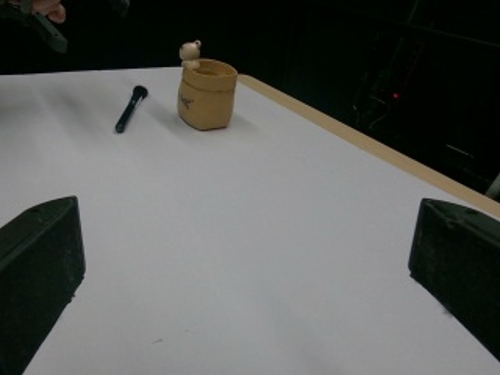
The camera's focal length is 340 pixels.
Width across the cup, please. 7.4 cm
